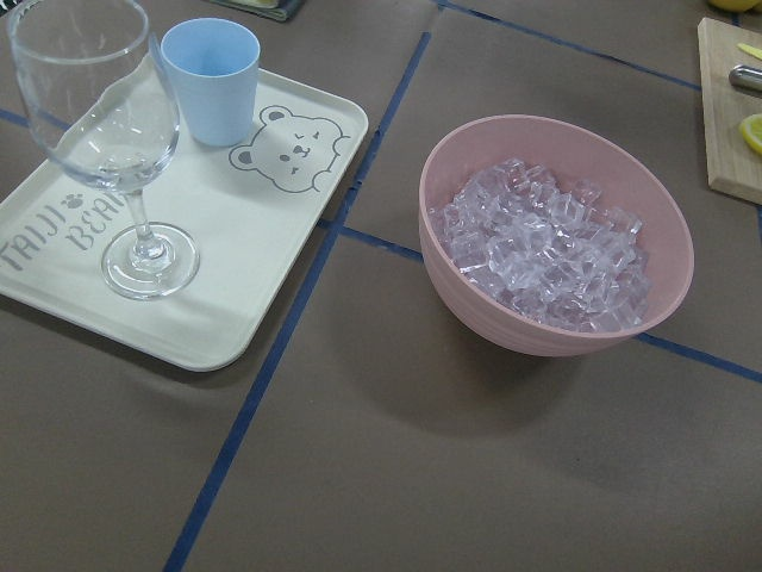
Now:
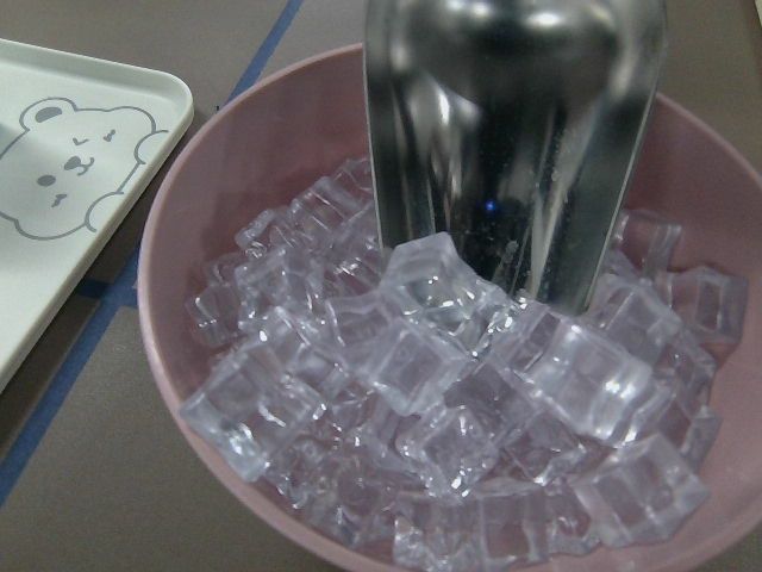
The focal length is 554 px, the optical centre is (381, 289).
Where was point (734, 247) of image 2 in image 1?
[663, 238]
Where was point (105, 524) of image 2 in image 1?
[350, 336]
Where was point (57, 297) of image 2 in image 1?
[312, 224]
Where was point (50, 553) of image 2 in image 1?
[325, 345]
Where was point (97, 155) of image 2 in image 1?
[311, 146]
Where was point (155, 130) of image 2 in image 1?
[342, 135]
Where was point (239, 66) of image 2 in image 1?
[387, 101]
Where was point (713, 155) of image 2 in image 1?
[659, 195]
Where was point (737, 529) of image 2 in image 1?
[648, 328]
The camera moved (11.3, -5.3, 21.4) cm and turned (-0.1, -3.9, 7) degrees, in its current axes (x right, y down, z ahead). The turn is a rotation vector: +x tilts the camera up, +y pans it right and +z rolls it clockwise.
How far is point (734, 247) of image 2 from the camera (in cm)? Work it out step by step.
Match in image 1: (663, 238)
Lens distortion: small
With the camera's turn undone = (663, 238) rotated by (0.1, 3.9, -7) degrees = (703, 197)
Disparity in y = 197 − 247 = -50 px
Pixels from centre = 197 − 289 = -92 px
Depth = (focal length × move down − pixels from centre × move ahead) / disparity = (554 × (-5.3) − (-92) × 21.4) / (-50) = (-2936.2 − (-1968.8)) / (-50) = -967.4 / (-50) = 19.3 cm
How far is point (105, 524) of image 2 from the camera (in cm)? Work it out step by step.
Match in image 1: (350, 336)
Lens distortion: small
With the camera's turn undone = (350, 336) rotated by (0.1, 3.9, -7) degrees = (394, 336)
Disparity in x = 394 − 105 = 289 px
Pixels from centre = 394 − 381 = 13 px
Depth = (focal length × move right − pixels from centre × move ahead) / disparity = (554 × 11.3 − 13 × 21.4) / 289 = (6260.2 − 278.2) / 289 = 5982 / 289 = 20.7 cm
